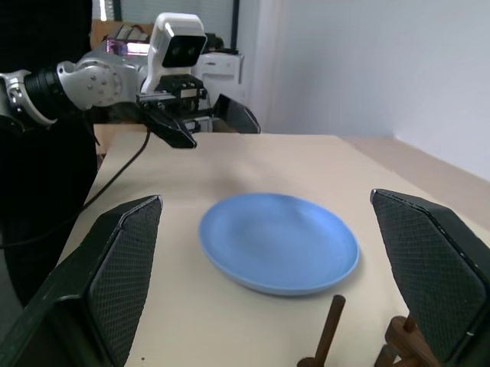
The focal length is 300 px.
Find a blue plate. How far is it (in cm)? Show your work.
Pixel: (279, 245)
Edge pixels: (200, 231), (358, 258)
Apparent span = sqrt((358 - 200)^2 + (258 - 231)^2) = 160 px
Actual span: about 18.1 cm
Depth = focal length * actual span / apparent span = 300 * 18.1 / 160 = 33.9 cm
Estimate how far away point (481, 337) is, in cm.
5.9
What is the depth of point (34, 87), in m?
0.328
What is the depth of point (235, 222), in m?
0.393
